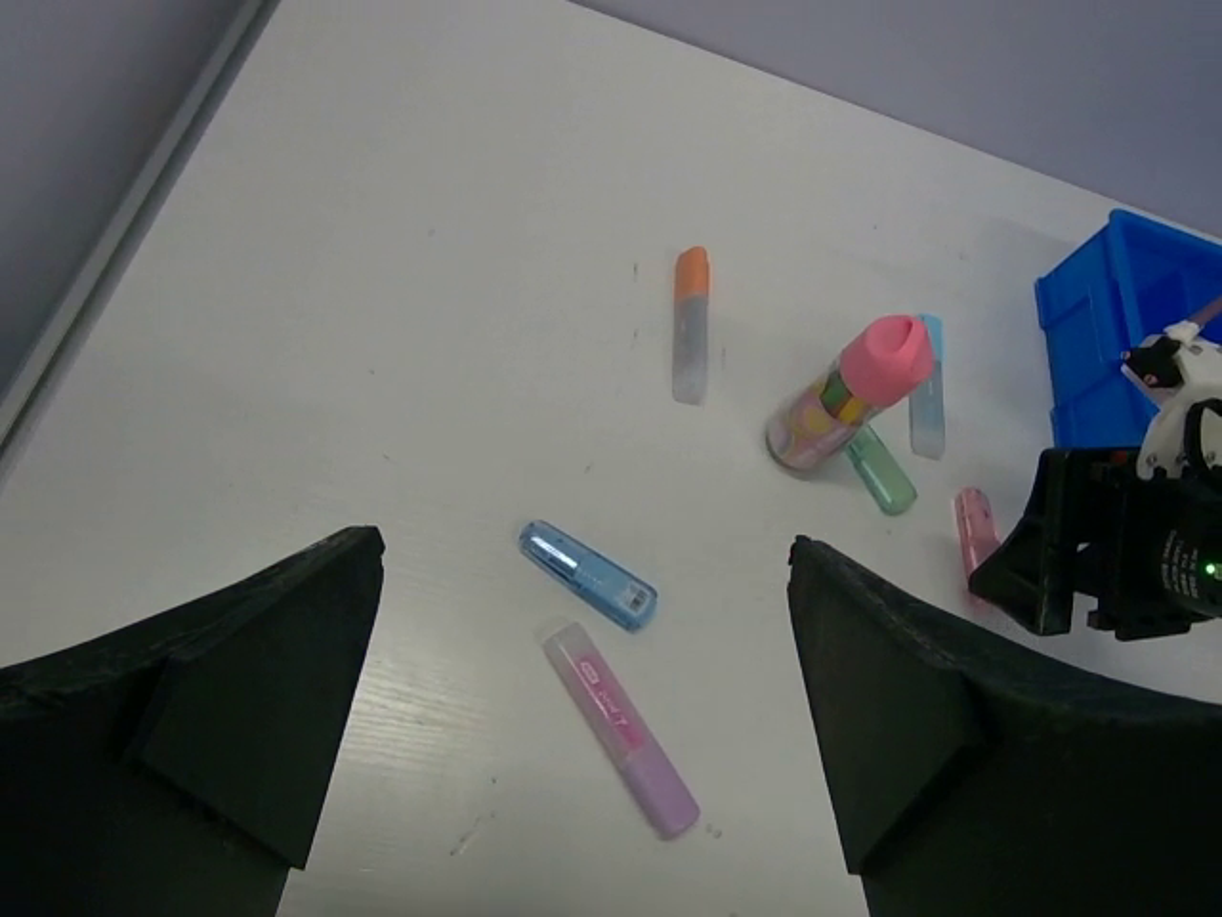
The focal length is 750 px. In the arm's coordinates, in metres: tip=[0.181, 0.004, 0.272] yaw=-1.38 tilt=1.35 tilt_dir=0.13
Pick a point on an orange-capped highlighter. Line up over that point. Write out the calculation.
Orange-capped highlighter: at (690, 325)
Going straight down, the gripper lands at: (458, 719)
Error right in the picture ~ 0.127 m
Error up in the picture ~ 0.257 m
Picture right, in the arm's axes = (cos(yaw), sin(yaw)) = (cos(-1.38), sin(-1.38)) = (0.190, -0.982)
Picture up, in the arm's axes = (-sin(yaw), cos(yaw)) = (0.982, 0.190)
Move = error right * picture right + error up * picture up = 0.127 * (0.190, -0.982) + 0.257 * (0.982, 0.190) = (0.277, -0.076) m
Target = tip + move = (0.181, 0.004) + (0.277, -0.076) = (0.458, -0.072) m
Length of the move = sqrt(0.277**2 + (-0.076)**2) = 0.287 m
Lined up before the move (within 0.02 m)? 0.287 >= 0.02, so no
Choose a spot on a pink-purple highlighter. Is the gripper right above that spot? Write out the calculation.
Pink-purple highlighter: at (621, 730)
Going straight down, the gripper lands at: (458, 719)
Error right in the picture ~ 0.082 m
Error up in the picture ~ -0.004 m
Picture right, in the arm's axes = (cos(yaw), sin(yaw)) = (cos(-1.38), sin(-1.38)) = (0.190, -0.982)
Picture up, in the arm's axes = (-sin(yaw), cos(yaw)) = (0.982, 0.190)
Move = error right * picture right + error up * picture up = 0.082 * (0.190, -0.982) + (-0.004) * (0.982, 0.190) = (0.012, -0.081) m
Target = tip + move = (0.181, 0.004) + (0.012, -0.081) = (0.193, -0.077) m
Length of the move = sqrt(0.012**2 + (-0.081)**2) = 0.082 m
Lined up (within 0.02 m)? 0.082 >= 0.02, so no
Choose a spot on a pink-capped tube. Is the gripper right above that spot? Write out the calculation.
Pink-capped tube: at (850, 392)
Going straight down, the gripper lands at: (458, 719)
Error right in the picture ~ 0.189 m
Error up in the picture ~ 0.169 m
Picture right, in the arm's axes = (cos(yaw), sin(yaw)) = (cos(-1.38), sin(-1.38)) = (0.190, -0.982)
Picture up, in the arm's axes = (-sin(yaw), cos(yaw)) = (0.982, 0.190)
Move = error right * picture right + error up * picture up = 0.189 * (0.190, -0.982) + 0.169 * (0.982, 0.190) = (0.202, -0.153) m
Target = tip + move = (0.181, 0.004) + (0.202, -0.153) = (0.383, -0.149) m
Length of the move = sqrt(0.202**2 + (-0.153)**2) = 0.253 m
Lined up (within 0.02 m)? 0.253 >= 0.02, so no
